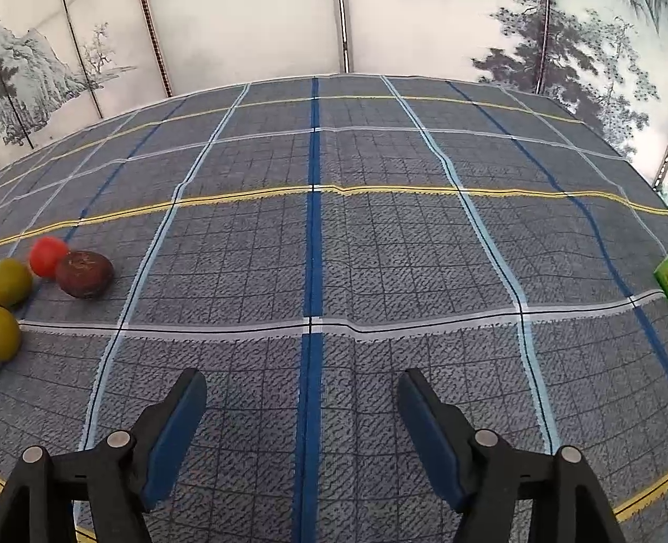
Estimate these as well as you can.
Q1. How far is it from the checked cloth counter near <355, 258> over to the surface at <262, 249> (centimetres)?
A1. 5.2 cm

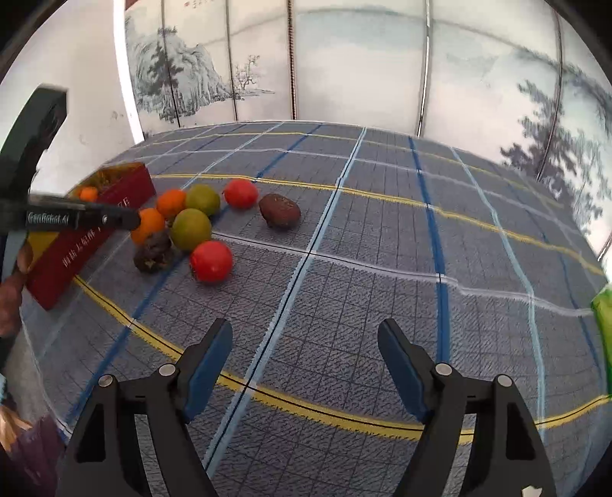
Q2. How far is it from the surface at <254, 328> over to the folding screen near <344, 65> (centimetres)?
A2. 89.3 cm

